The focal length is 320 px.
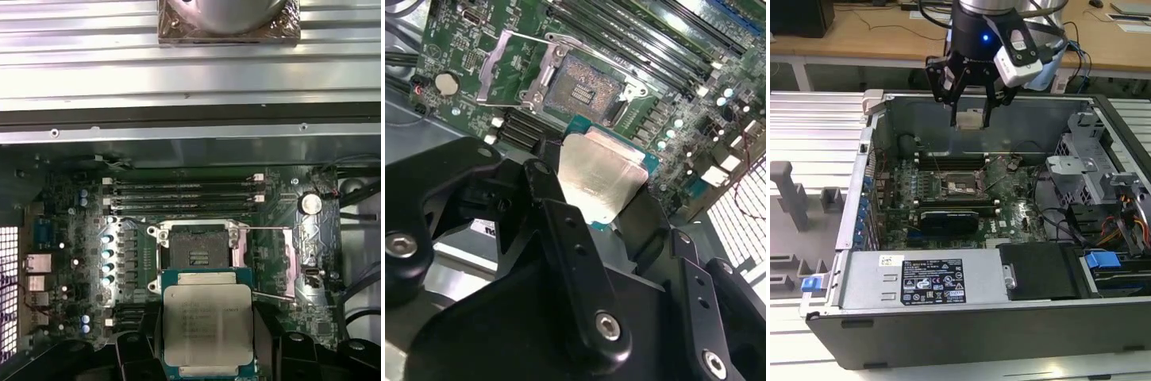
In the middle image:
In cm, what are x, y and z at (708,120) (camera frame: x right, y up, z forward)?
(12.8, 6.8, 30.1)

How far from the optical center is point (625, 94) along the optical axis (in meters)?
0.283

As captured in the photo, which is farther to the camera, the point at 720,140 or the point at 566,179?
the point at 720,140

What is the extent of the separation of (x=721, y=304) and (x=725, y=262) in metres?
0.018

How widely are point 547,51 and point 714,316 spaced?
0.806 ft

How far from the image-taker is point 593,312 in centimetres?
6.2

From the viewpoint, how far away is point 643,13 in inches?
9.74

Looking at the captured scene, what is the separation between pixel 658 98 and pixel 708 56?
0.054 meters

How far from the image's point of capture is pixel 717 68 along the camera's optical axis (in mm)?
254

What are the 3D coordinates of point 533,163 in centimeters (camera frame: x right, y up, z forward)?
(-1.5, 1.0, 11.2)

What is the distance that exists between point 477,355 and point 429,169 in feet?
0.162

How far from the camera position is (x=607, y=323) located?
0.062 metres

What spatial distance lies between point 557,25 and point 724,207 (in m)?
0.223

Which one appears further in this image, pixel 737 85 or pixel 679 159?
pixel 679 159

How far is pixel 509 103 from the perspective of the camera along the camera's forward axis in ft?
0.976

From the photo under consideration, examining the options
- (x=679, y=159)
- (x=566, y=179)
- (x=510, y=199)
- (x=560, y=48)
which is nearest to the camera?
(x=510, y=199)

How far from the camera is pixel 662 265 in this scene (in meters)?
0.107

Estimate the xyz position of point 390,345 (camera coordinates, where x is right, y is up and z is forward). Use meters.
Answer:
(-0.031, -0.026, 0.053)

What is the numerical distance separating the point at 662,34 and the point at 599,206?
0.595 ft

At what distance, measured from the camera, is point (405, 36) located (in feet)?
0.913

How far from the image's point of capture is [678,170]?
33.6 cm

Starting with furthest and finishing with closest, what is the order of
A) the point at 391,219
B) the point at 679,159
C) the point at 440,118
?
the point at 679,159 → the point at 440,118 → the point at 391,219

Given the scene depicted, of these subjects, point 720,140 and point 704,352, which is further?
point 720,140
